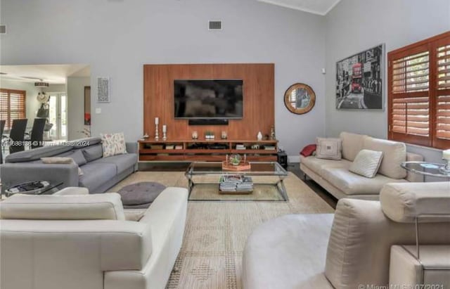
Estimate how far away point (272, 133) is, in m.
6.668
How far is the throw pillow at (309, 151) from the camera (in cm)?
520.7
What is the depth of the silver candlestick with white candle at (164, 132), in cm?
665.6
